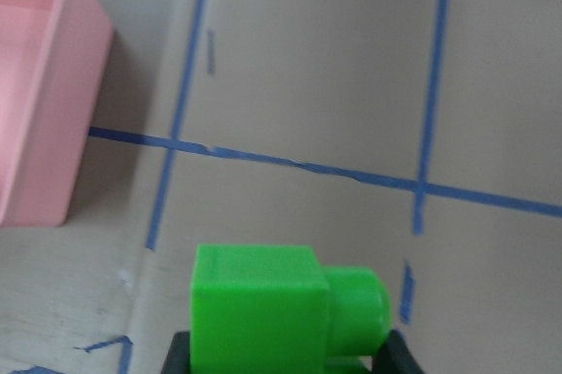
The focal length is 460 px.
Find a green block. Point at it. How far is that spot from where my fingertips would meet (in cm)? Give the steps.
Where the fingertips would meet: pixel (284, 353), depth ≈ 16.0 cm
Green block: pixel (273, 314), depth ≈ 12.8 cm
Ahead = object depth - fingertip depth = 12.8 - 16.0 = -3.2 cm
Right of the fingertips ≈ -0.5 cm
Down from the fingertips ≈ -2.3 cm
Straight-line distance = sqrt(ahead^2 + right^2 + down^2) = sqrt((-3.2)^2 + (-0.5)^2 + (-2.3)^2) = 4.0 cm
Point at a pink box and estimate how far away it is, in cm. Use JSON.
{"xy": [23, 29], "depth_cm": 48.8}
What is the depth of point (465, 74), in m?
0.413
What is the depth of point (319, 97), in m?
0.431
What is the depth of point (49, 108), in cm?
38.4
